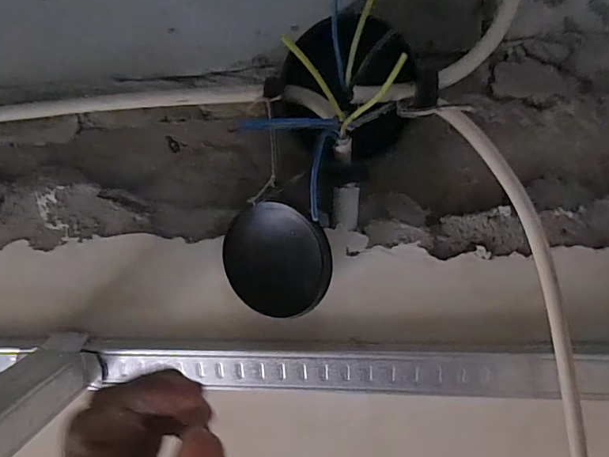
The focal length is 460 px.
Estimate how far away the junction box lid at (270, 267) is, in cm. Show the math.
Edges: (277, 202), (277, 318)
Physical span ≈ 7.9 cm
Apparent span = 318 − 202 = 116 px
Depth = focal length × physical span ÷ apparent span = 460 × 7.9 ÷ 116 = 31.3 cm
